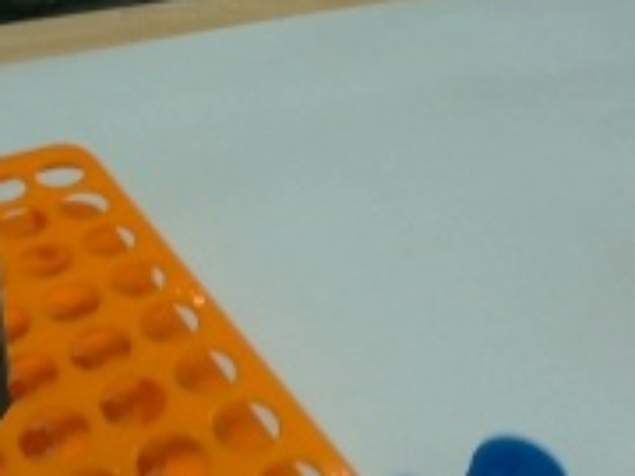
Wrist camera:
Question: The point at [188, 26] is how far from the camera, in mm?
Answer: 552

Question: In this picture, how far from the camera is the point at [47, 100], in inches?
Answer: 16.4

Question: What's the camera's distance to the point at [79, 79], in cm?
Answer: 44.0

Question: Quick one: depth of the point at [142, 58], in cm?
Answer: 47.0

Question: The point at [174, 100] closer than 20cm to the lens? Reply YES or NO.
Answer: NO

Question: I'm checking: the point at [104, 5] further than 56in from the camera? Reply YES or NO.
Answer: YES

